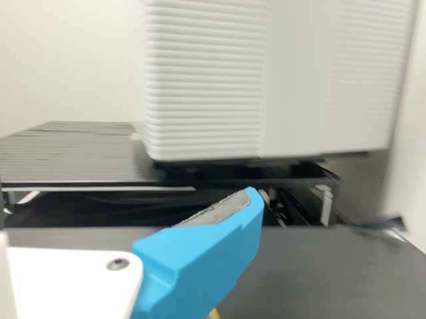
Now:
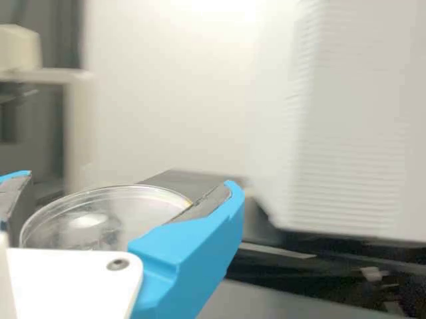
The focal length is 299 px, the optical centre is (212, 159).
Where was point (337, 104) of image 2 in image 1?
[194, 14]
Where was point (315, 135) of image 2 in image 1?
[175, 53]
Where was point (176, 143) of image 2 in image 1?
[49, 93]
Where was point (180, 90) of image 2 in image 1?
[44, 27]
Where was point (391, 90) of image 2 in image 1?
out of view
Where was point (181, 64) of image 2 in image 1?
out of view
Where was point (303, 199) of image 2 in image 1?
[169, 128]
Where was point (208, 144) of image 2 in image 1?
[90, 92]
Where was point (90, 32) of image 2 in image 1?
out of view
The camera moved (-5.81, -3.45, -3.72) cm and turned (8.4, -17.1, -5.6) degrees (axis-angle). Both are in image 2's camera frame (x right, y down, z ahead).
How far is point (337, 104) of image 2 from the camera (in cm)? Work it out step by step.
In image 1: (194, 14)
Lens distortion: small
Corrected for the turn = (194, 14) rotated by (-8.4, 17.1, 5.6) degrees = (295, 65)
Parallax in x = 295 - 337 = -42 px
Pixels from centre = 295 - 212 = 83 px
Depth = (focal length * move right - pixels from centre * move ahead) / parallax = (299 * (-5.81) - 83 * (-3.72)) / (-42) = (-1737.19 - (-308.76)) / (-42) = -1428.43 / (-42) = 34.0 cm
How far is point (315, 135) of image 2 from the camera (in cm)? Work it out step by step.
In image 1: (175, 53)
Lens distortion: small
Corrected for the turn = (175, 53) rotated by (-8.4, 17.1, 5.6) degrees = (273, 101)
Parallax in x = 273 - 315 = -42 px
Pixels from centre = 273 - 212 = 61 px
Depth = (focal length * move right - pixels from centre * move ahead) / parallax = (299 * (-5.81) - 61 * (-3.72)) / (-42) = (-1737.19 - (-226.92)) / (-42) = -1510.27 / (-42) = 36.0 cm
